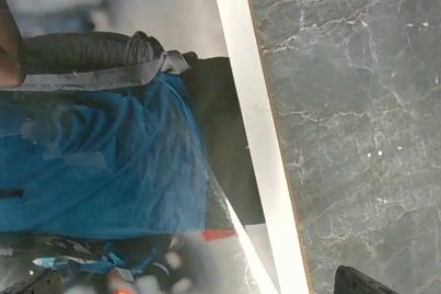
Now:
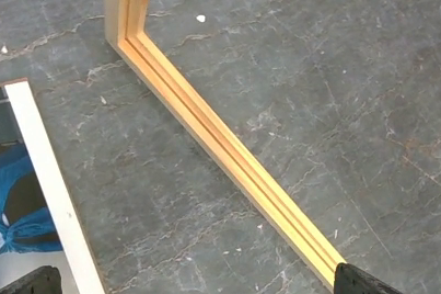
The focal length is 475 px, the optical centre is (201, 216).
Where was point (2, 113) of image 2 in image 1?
out of view
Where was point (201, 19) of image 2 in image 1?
out of view
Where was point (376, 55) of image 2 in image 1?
out of view
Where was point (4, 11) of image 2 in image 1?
out of view
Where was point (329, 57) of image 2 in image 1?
out of view
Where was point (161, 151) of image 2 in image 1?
out of view
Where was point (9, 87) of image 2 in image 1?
out of view
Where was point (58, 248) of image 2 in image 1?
out of view
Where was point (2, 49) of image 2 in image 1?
out of view
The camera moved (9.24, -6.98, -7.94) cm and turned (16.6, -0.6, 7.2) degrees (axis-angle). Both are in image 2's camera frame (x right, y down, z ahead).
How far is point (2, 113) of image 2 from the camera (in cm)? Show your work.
Same point in image 1: out of view, so can't triangulate
Depth ~ 33.2 cm
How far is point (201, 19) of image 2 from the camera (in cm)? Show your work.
Same point in image 1: out of view, so can't triangulate
Depth ~ 39.1 cm
